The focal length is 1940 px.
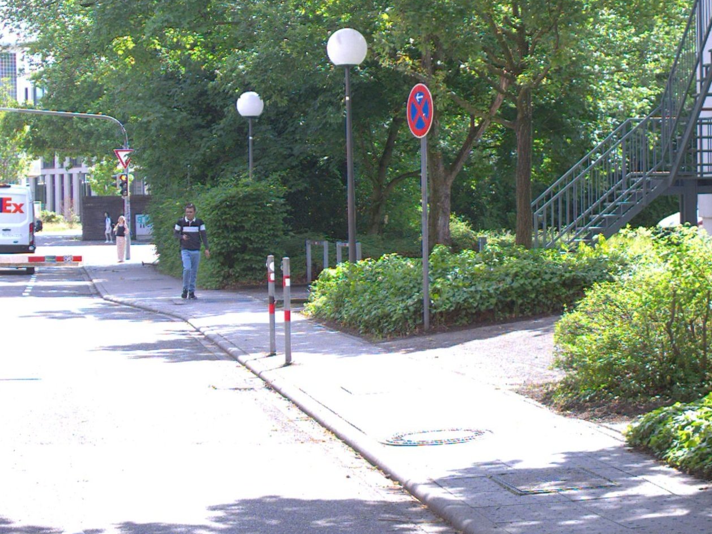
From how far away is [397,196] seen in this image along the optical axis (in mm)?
43062

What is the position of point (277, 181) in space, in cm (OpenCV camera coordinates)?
(-178, -193, 4418)

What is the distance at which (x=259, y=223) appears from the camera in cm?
3821

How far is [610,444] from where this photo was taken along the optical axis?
465 inches

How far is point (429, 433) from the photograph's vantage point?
511 inches

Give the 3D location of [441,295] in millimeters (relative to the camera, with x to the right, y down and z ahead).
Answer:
(954, 310, 21764)

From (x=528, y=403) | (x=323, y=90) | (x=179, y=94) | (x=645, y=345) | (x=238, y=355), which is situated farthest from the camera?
(x=179, y=94)

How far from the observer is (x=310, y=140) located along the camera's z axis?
45023mm

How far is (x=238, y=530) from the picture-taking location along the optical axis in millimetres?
9236

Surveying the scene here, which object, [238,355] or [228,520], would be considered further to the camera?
[238,355]

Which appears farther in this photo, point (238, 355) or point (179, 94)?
point (179, 94)

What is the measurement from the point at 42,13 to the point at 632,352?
159ft

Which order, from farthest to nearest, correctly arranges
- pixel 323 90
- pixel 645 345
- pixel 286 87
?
pixel 323 90
pixel 286 87
pixel 645 345

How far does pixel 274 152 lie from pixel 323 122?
7.96 ft

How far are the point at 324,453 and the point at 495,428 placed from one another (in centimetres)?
125

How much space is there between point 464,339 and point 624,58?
61.9 ft

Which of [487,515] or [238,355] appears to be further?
[238,355]

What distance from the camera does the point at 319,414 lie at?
14896 millimetres

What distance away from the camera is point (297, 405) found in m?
15.7

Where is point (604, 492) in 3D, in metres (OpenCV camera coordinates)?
(1.26, 1.14, 9.94)

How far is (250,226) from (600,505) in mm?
28807

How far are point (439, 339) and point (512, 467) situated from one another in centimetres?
1037

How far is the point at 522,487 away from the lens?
10.3 metres
